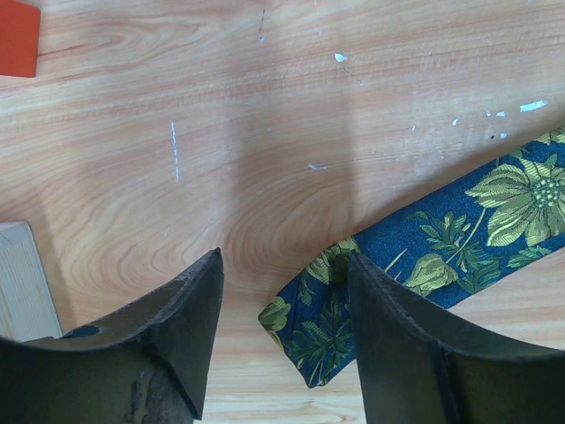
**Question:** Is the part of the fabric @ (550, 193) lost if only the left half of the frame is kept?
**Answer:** yes

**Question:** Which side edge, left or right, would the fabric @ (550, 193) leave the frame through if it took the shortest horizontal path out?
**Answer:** right

